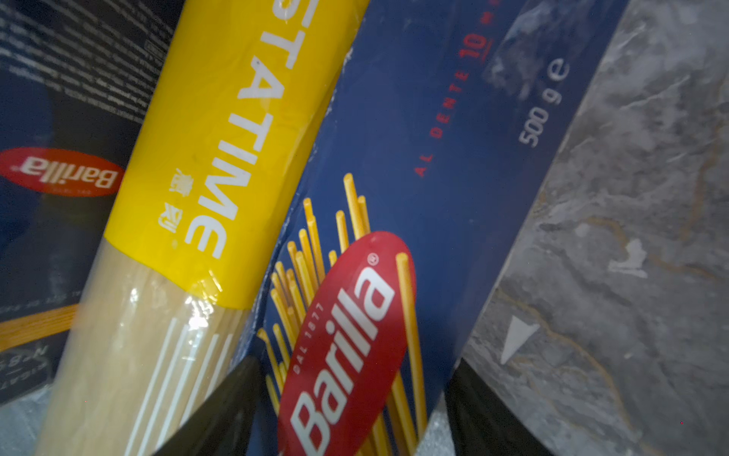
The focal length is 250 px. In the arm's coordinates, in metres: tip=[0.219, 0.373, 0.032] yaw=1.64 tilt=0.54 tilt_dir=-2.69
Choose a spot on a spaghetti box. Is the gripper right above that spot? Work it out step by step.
Spaghetti box: at (414, 138)
Where the gripper would land: (343, 369)
Error right in the picture ≈ 0.025 m
Error up in the picture ≈ 0.072 m
Picture right, in the arm's axes = (cos(yaw), sin(yaw)) = (cos(1.64), sin(1.64)) = (-0.069, 0.998)
Picture up, in the arm's axes = (-sin(yaw), cos(yaw)) = (-0.998, -0.069)
Move = error right × picture right + error up × picture up = 0.025 × (-0.069, 0.998) + 0.072 × (-0.998, -0.069) = (-0.074, 0.020) m
Goal = tip + move = (0.219, 0.373) + (-0.074, 0.020) = (0.145, 0.393) m
Distance to move = √((-0.074)² + 0.020²) = 0.077 m
Lined up (within 0.02 m)? 0.077 ≥ 0.02, so no
